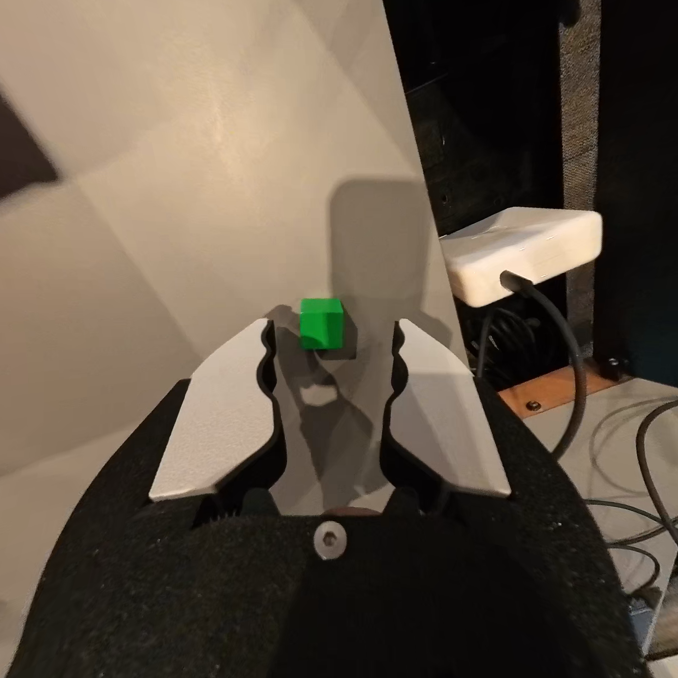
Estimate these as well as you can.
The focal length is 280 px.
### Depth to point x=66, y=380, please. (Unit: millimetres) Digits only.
157

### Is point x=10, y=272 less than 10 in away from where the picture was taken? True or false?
True

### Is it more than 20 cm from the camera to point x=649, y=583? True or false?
True

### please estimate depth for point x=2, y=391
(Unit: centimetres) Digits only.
15.6

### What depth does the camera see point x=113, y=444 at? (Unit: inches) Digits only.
7.1

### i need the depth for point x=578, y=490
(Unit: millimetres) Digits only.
251

